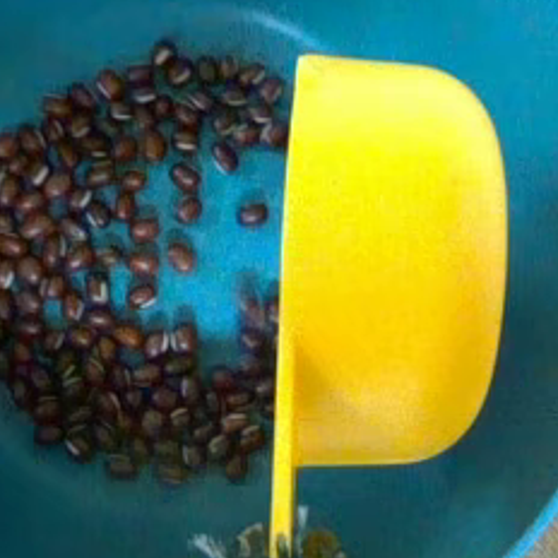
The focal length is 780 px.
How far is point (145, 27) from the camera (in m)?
0.196
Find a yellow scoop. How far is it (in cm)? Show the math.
Position in the image: (395, 176)
Edge pixels: (281, 304), (500, 314)
Span in pixels = √((500 − 281)² + (314 − 304)²) = 219 px
Actual span ≈ 3.2 cm
Depth = focal length × actual span / span in pixels = 780 × 3.2 / 219 = 11.4 cm
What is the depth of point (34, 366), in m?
0.187
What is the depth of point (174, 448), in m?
0.190
